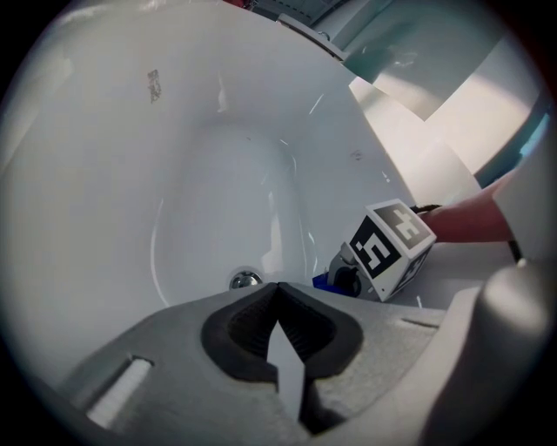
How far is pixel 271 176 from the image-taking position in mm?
446

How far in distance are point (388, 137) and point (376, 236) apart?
356 millimetres

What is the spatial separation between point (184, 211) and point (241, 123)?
492mm

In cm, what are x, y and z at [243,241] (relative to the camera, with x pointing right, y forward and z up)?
(-7.7, 29.2, -4.8)

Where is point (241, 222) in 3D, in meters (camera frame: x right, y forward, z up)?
(-0.086, 0.312, -0.004)

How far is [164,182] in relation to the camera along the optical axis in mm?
229

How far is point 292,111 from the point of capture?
48.8cm

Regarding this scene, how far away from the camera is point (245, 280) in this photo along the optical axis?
0.250 meters

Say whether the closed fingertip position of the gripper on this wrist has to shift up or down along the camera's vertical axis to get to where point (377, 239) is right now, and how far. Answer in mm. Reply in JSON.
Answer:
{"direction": "up", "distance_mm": 33}

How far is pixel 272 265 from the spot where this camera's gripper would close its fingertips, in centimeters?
19.6

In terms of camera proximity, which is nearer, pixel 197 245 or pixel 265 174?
pixel 197 245

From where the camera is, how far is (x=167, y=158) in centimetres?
24.5

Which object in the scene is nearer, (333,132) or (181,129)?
(181,129)

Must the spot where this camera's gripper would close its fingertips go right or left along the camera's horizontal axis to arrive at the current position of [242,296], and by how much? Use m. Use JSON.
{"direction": "left", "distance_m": 0.030}

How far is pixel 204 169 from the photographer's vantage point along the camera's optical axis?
0.334m

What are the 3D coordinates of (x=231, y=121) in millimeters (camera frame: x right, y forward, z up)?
(-203, 482, 438)

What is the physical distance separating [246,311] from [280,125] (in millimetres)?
687

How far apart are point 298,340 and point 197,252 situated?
0.226m

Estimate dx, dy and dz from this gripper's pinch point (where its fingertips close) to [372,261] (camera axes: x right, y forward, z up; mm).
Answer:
(98, 15, 8)

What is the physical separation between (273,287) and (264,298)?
1.5cm

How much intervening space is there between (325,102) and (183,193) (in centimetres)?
64.1

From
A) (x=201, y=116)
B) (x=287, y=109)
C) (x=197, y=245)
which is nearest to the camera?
(x=197, y=245)

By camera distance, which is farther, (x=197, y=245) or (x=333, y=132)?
(x=333, y=132)

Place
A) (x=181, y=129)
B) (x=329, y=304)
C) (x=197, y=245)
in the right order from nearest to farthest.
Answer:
(x=329, y=304), (x=197, y=245), (x=181, y=129)

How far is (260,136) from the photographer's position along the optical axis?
54.1 centimetres

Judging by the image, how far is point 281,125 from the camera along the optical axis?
53.9cm

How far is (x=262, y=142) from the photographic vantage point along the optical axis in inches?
20.76
